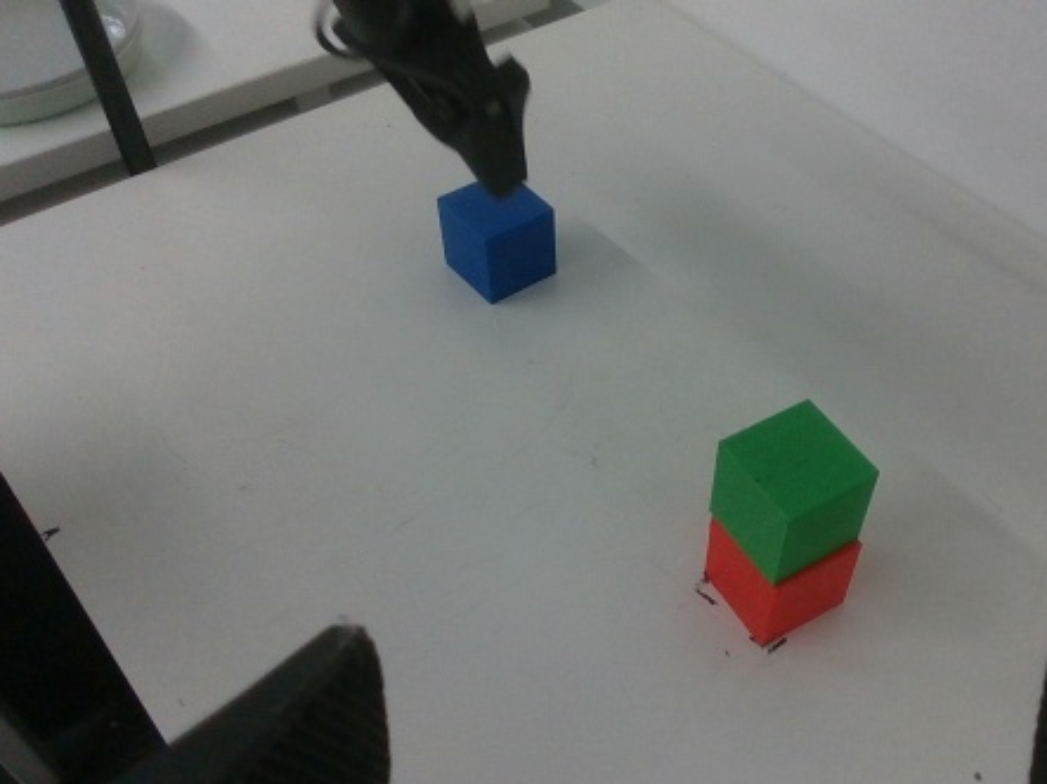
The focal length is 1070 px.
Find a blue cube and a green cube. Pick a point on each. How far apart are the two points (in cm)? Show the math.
Blue cube: at (499, 227), depth ≈ 61.5 cm
Green cube: at (792, 480), depth ≈ 44.2 cm
Gap across the image ≈ 19.9 cm
Depth gap = 61.5 - 44.2 = 17.3 cm
Total distance = √(gap across the image² + depth gap²) = √(19.9² + 17.3²) = 26.4 cm
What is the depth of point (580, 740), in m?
0.47
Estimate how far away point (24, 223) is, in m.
0.68
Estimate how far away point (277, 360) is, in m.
0.61
